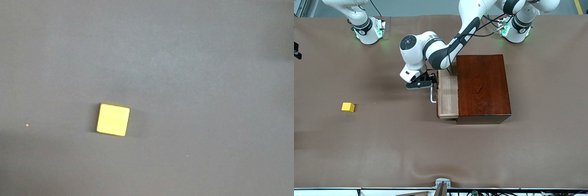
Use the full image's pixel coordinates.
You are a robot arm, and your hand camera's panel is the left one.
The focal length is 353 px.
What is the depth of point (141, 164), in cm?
66.1
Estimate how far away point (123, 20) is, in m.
0.623
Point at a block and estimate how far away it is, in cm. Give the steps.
Position in the image: (113, 120)
Endpoints: (97, 117), (128, 122)
Apparent size = sqrt((128 - 97)^2 + (122 - 117)^2) = 31 px
Real size: about 5.4 cm
Distance = focal length * real size / apparent size = 353 * 5.4 / 31 = 61.5 cm
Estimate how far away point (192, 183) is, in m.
0.665
